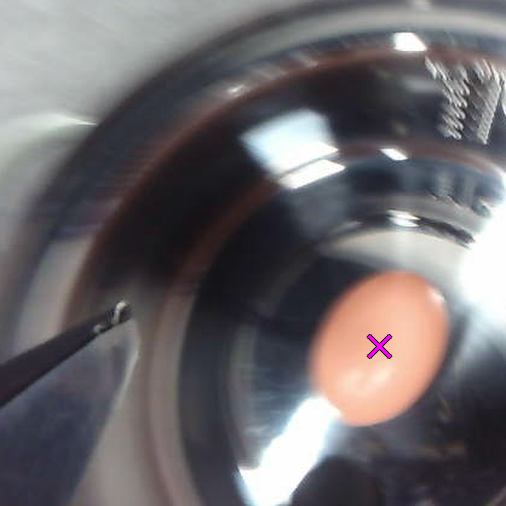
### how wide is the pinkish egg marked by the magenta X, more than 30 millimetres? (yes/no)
Yes.

